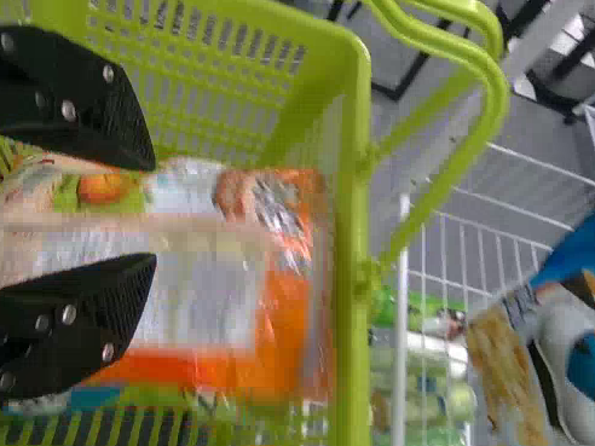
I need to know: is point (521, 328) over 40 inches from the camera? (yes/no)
no

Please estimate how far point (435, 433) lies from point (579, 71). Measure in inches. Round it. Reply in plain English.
It comes to 80 inches.

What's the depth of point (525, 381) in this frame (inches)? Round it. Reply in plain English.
I'd estimate 15 inches.

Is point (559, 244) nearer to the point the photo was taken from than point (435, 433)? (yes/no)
yes

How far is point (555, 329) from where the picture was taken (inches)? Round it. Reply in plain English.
It's 14 inches away.

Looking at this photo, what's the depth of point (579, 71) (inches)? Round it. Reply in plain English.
Estimated at 81 inches.

